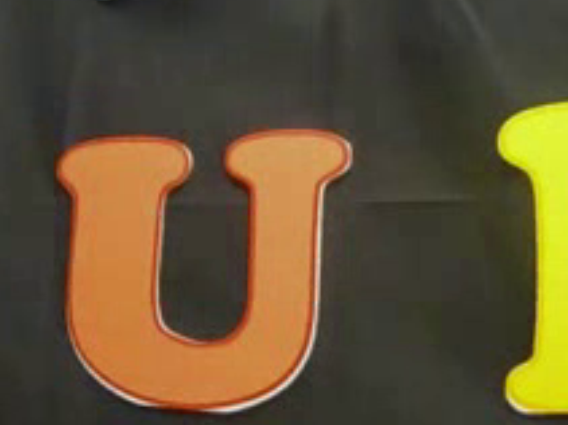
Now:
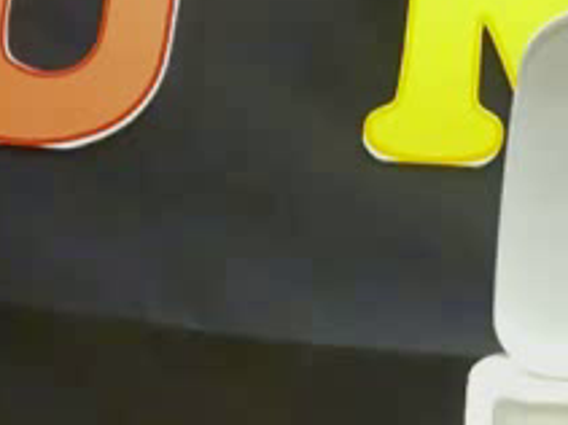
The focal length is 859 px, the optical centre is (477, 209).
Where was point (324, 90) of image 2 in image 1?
[465, 351]
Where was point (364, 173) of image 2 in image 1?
[510, 424]
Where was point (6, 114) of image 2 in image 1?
[168, 381]
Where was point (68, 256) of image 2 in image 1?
out of view
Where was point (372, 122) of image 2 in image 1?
[513, 379]
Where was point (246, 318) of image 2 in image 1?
out of view
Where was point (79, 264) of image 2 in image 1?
out of view
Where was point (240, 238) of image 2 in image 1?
out of view
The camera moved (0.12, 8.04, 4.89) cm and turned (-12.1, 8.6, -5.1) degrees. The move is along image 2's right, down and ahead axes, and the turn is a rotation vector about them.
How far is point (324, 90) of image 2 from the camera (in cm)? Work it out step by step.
In image 1: (465, 351)
Lens distortion: too large to triangulate
Estimated depth ≈ 64.5 cm
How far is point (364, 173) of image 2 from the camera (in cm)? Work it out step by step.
In image 1: (510, 424)
Lens distortion: too large to triangulate
Estimated depth ≈ 65.2 cm
